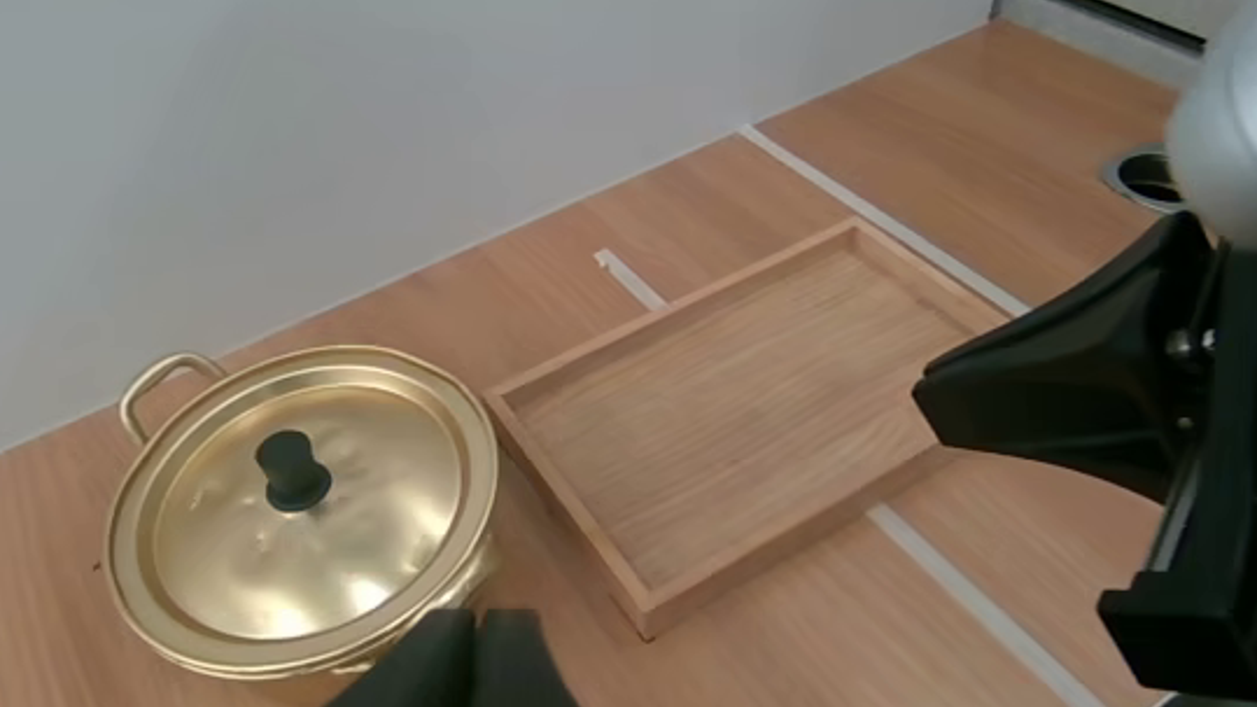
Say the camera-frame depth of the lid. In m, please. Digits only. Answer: 0.376
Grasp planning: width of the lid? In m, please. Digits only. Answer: 0.165
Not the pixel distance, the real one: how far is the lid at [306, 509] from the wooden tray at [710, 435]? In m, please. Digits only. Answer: 0.207
